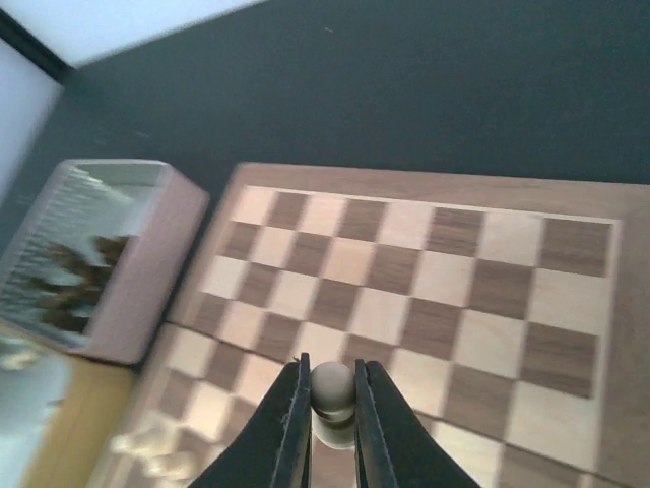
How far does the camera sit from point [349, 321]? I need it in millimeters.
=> Approximately 237 mm.
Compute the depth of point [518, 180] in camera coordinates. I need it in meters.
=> Roughly 0.231 m from the viewpoint.
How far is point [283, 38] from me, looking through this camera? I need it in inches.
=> It's roughly 17.3 in from the lens.
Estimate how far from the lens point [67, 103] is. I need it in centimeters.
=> 61.9 cm or so.
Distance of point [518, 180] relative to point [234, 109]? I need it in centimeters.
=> Straight line: 30.1 cm.
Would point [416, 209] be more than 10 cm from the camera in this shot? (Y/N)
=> Y
